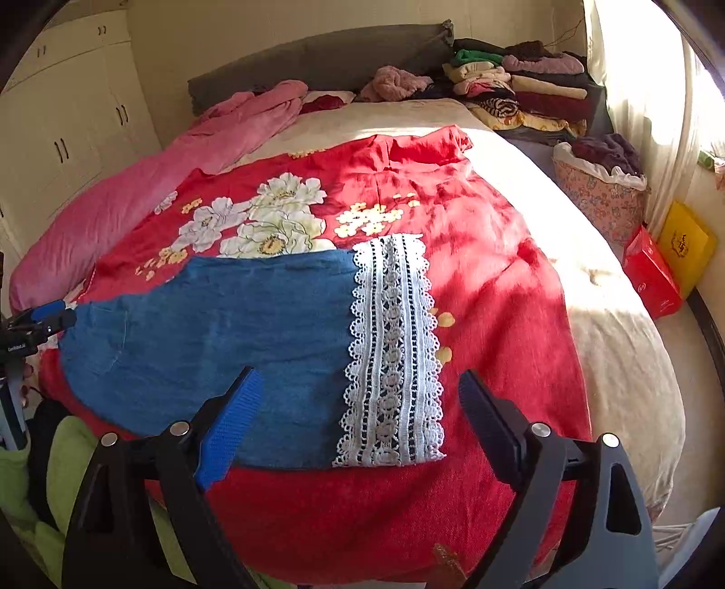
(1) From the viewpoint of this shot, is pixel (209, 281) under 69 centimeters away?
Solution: yes
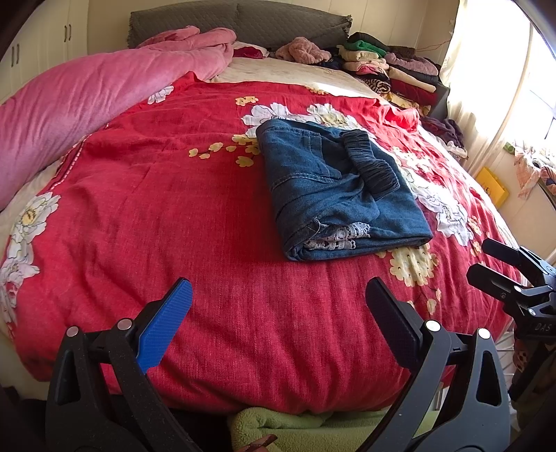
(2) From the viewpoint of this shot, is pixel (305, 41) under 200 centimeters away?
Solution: yes
